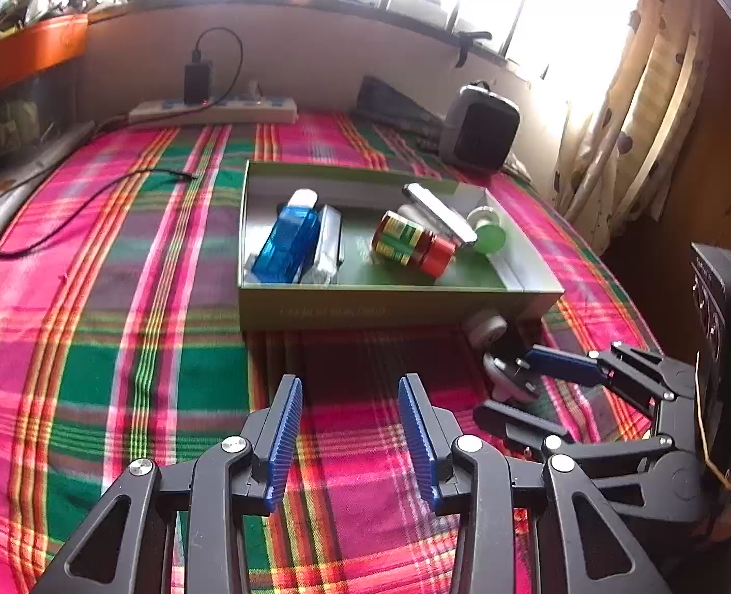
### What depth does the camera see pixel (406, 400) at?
11 centimetres

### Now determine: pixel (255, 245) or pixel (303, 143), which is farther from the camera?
pixel (303, 143)

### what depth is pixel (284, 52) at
41 centimetres

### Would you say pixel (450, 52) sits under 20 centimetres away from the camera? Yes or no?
no

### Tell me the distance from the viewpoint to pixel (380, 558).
11 centimetres

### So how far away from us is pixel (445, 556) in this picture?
11 centimetres

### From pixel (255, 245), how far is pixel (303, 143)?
22 centimetres

